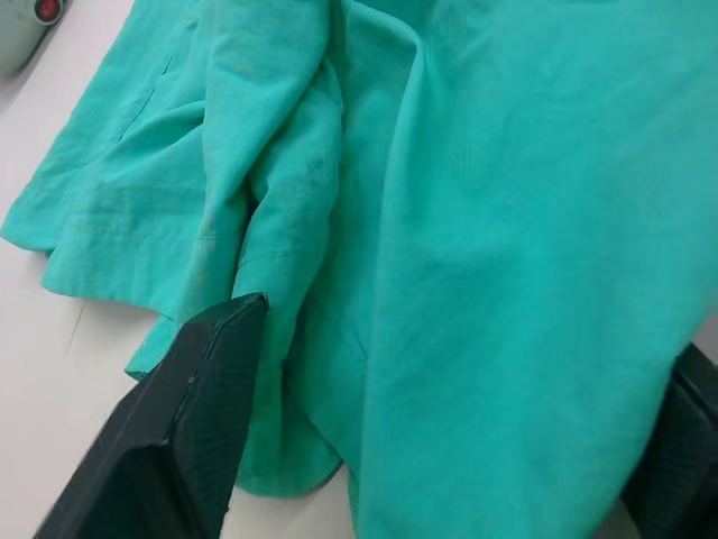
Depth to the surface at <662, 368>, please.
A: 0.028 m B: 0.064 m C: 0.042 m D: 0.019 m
B: 0.064 m
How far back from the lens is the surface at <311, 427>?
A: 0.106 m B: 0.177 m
A: 0.106 m
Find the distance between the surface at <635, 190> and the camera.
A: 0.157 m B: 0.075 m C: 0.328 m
B: 0.075 m
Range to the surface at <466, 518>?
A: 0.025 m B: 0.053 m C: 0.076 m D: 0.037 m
C: 0.076 m
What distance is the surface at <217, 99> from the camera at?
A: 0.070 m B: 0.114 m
B: 0.114 m
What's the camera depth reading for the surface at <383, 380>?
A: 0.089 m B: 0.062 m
A: 0.089 m
